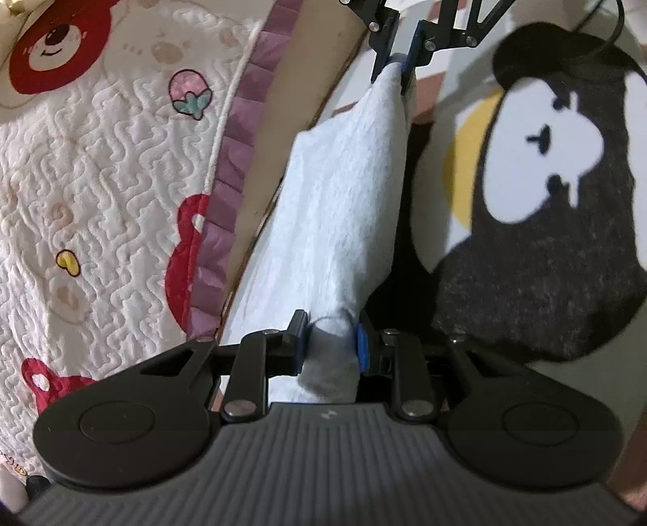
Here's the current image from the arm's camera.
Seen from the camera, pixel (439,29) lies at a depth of 14.1 cm.
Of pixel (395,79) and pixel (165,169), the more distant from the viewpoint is pixel (165,169).
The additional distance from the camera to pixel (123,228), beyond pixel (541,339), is 21.6 cm.
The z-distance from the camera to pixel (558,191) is 13.5 cm.
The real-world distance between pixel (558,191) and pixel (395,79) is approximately 12.6 cm.
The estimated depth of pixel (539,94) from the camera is 16.1 cm.
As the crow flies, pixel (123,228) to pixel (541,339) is 44.0 cm.
